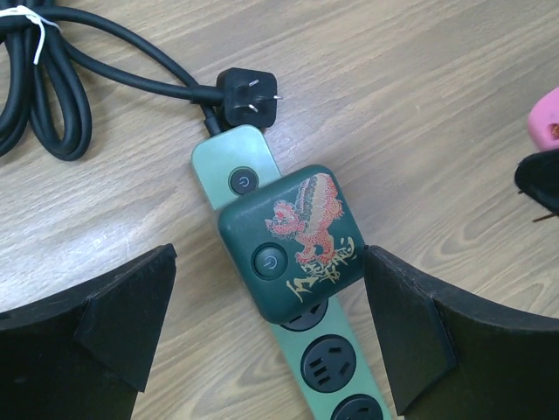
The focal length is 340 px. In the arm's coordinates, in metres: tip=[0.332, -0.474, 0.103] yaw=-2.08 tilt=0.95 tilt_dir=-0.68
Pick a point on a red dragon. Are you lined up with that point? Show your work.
Red dragon: pixel (320, 213)
Going straight down, the gripper lands at: (268, 252)
Gap right in the picture ≈ 0.021 m
Gap up in the picture ≈ 0.016 m
Picture right, in the arm's axes = (cos(yaw), sin(yaw)) = (cos(-2.08), sin(-2.08)) = (-0.487, -0.873)
Picture up, in the arm's axes = (-sin(yaw), cos(yaw)) = (0.873, -0.487)
Move = gap right × picture right + gap up × picture up = 0.021 × (-0.487, -0.873) + 0.016 × (0.873, -0.487) = (0.004, -0.026) m
Target = tip + move = (0.332, -0.474) + (0.004, -0.026) = (0.336, -0.500) m
Distance to move = √(0.004² + (-0.026)²) = 0.026 m
Lined up (within 0.02 m)? 0.026 ≥ 0.02, so no
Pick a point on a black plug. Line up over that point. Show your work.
Black plug: pixel (249, 96)
Going straight down, the gripper lands at: (268, 252)
Gap right in the picture ≈ -0.001 m
Gap up in the picture ≈ 0.090 m
Picture right, in the arm's axes = (cos(yaw), sin(yaw)) = (cos(-2.08), sin(-2.08)) = (-0.487, -0.873)
Picture up, in the arm's axes = (-sin(yaw), cos(yaw)) = (0.873, -0.487)
Move = gap right × picture right + gap up × picture up = -0.001 × (-0.487, -0.873) + 0.090 × (0.873, -0.487) = (0.079, -0.043) m
Target = tip + move = (0.332, -0.474) + (0.079, -0.043) = (0.411, -0.517) m
Distance to move = √(0.079² + (-0.043)²) = 0.090 m
Lined up already (within 0.02 m)? 0.090 ≥ 0.02, so no
